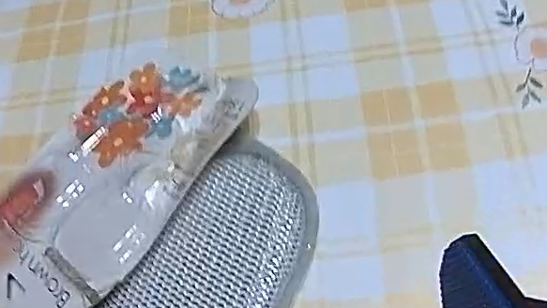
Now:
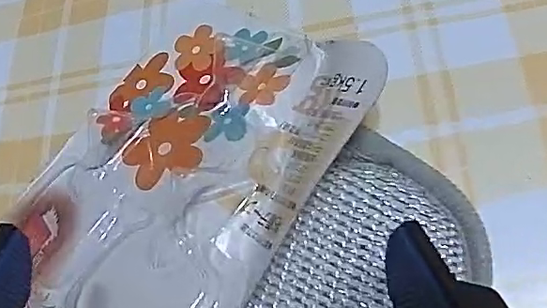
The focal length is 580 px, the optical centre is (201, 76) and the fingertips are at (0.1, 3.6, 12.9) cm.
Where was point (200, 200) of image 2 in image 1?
[139, 172]
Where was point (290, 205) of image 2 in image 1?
[190, 174]
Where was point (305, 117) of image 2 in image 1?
[207, 125]
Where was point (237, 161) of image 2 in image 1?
[163, 150]
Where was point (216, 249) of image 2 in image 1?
[146, 200]
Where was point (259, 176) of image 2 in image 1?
[176, 158]
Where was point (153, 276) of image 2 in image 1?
[106, 217]
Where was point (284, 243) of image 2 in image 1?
[186, 198]
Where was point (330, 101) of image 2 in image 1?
[223, 115]
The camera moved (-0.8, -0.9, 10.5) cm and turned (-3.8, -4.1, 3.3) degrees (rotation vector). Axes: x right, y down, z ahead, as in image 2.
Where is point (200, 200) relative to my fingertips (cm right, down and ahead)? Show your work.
Match in image 1: (139, 172)
Lens distortion: small
Corrected for the turn = (139, 172) rotated by (3.8, 4.1, -3.3) degrees = (186, 135)
Disparity in y = 135 - 200 = -65 px
Pixels from centre = 135 - 76 = 59 px
Depth = (focal length * move down - pixels from centre * move ahead) / disparity = (580 * (-0.9) - 59 * 10.5) / (-65) = (-522 - 619.5) / (-65) = -1141.5 / (-65) = 17.6 cm
Right of the camera = (x - centre x) * depth / focal length = (200 - 201) * 17.6 / 580 = 0.0 cm
Down from the camera = (y - centre y) * depth / focal length = (200 - 76) * 17.6 / 580 = 3.8 cm
Offset = (right, down, depth) - fingertips = (0.0, 3.8, 17.6) - (0.1, 3.6, 12.9) = (-0.1, 0.2, 4.7) cm
Between the fingers? no
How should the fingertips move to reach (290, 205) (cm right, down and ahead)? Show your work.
Match in image 1: (190, 174)
Lens distortion: small
Corrected for the turn = (190, 174) rotated by (3.8, 4.1, -3.3) degrees = (236, 134)
Disparity in y = 134 - 205 = -71 px
Pixels from centre = 134 - 76 = 58 px
Depth = (focal length * move down - pixels from centre * move ahead) / disparity = (580 * (-0.9) - 58 * 10.5) / (-71) = (-522 - 609) / (-71) = -1131 / (-71) = 15.9 cm
Right of the camera = (x - centre x) * depth / focal length = (290 - 201) * 15.9 / 580 = 2.4 cm
Down from the camera = (y - centre y) * depth / focal length = (205 - 76) * 15.9 / 580 = 3.5 cm
Offset = (right, down, depth) - fingertips = (2.4, 3.5, 15.9) - (0.1, 3.6, 12.9) = (2.3, -0.1, 3.0) cm
Between the fingers? no
